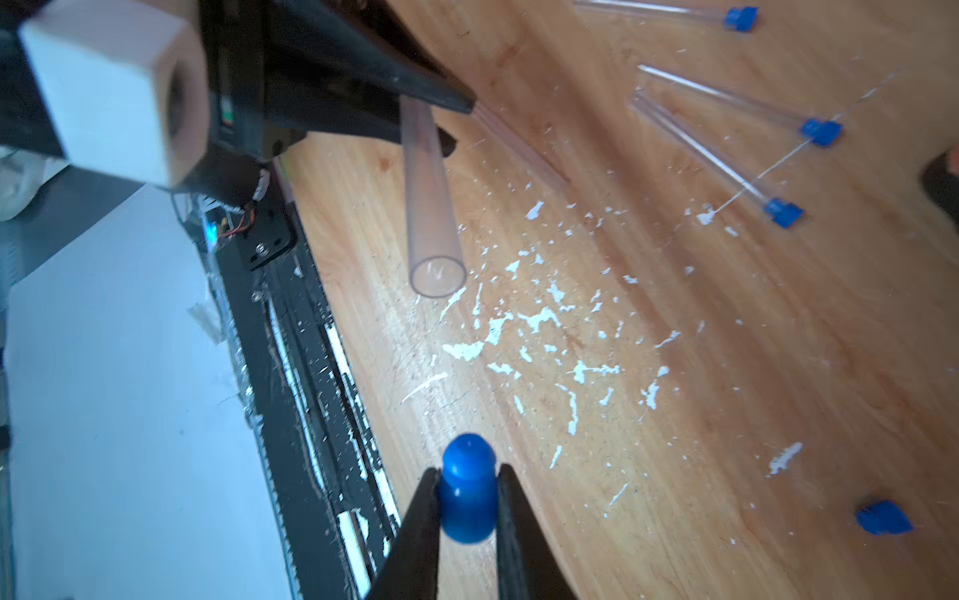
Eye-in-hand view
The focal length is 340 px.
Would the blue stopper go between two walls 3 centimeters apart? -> yes
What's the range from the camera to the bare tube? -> 33.3 centimeters
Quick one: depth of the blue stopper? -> 8.2 centimeters
